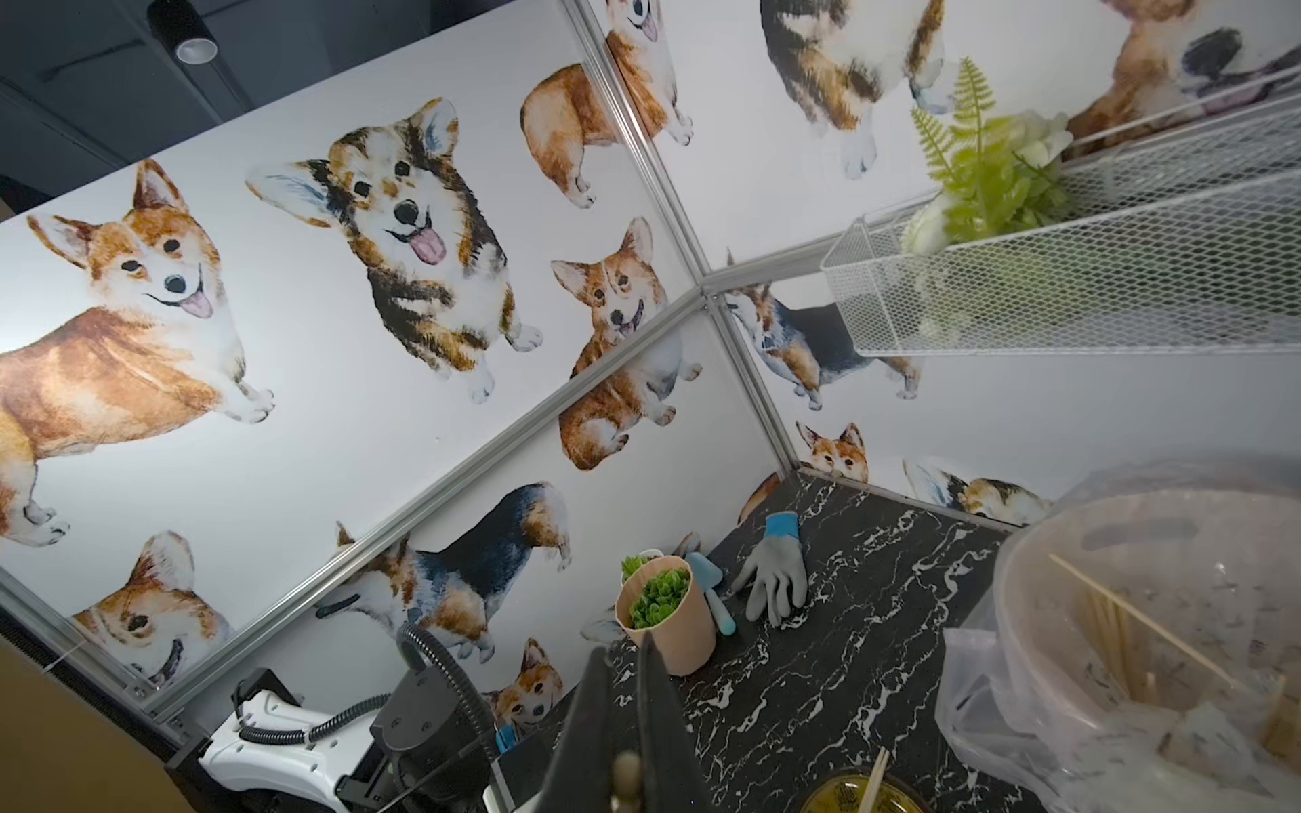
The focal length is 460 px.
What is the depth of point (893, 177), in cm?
51.4
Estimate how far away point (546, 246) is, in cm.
77.2
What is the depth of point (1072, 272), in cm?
32.3
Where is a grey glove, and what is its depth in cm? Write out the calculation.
Position in the image: (774, 563)
Opposite edges: (753, 620), (798, 538)
Apparent size = √((798 - 753)² + (620 - 538)²) = 94 px
Real size ≈ 15.7 cm
Depth = focal length × real size / apparent size = 460 × 15.7 / 94 = 76.8 cm
